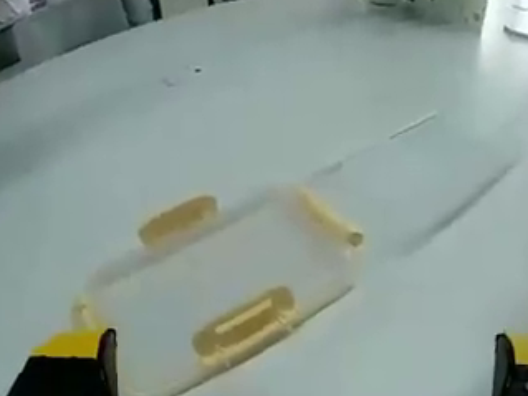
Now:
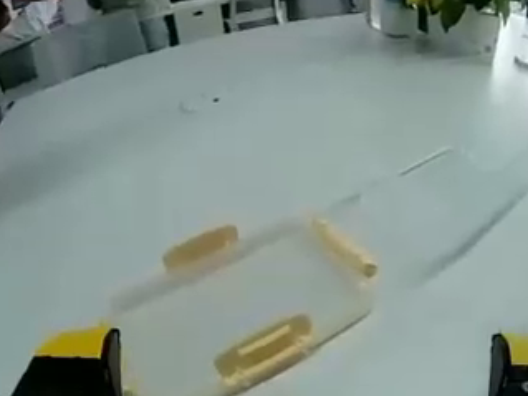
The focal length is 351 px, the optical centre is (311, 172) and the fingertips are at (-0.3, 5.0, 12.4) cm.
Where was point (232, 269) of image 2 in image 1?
[211, 241]
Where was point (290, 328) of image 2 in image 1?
[271, 303]
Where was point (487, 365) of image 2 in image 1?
[490, 363]
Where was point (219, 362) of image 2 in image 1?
[196, 340]
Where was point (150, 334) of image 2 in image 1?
[127, 313]
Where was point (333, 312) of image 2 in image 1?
[317, 285]
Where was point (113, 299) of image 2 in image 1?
[91, 276]
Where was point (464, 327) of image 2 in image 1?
[454, 301]
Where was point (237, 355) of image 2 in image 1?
[215, 333]
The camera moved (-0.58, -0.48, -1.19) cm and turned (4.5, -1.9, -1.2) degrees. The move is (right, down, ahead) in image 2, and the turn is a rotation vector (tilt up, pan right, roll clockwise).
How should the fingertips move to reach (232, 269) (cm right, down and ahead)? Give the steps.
Same point in image 1: (211, 241)
Lens distortion: too large to triangulate
Depth by eye ~ 26.1 cm
Right of the camera ~ -6.2 cm
Down from the camera ~ 7.5 cm
Offset = (right, down, depth) - fingertips = (-6.2, 7.5, 26.1) - (-0.3, 5.0, 12.4) = (-5.9, 2.5, 13.7) cm
If I closed now, would that point be between the fingertips? no
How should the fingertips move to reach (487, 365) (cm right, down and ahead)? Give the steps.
Same point in image 1: (490, 363)
Lens distortion: too large to triangulate
Depth by eye ~ 17.7 cm
Right of the camera ~ 11.1 cm
Down from the camera ~ 12.2 cm
Offset = (right, down, depth) - fingertips = (11.1, 12.2, 17.7) - (-0.3, 5.0, 12.4) = (11.4, 7.2, 5.3) cm
If I closed now, would that point be between the fingertips? no
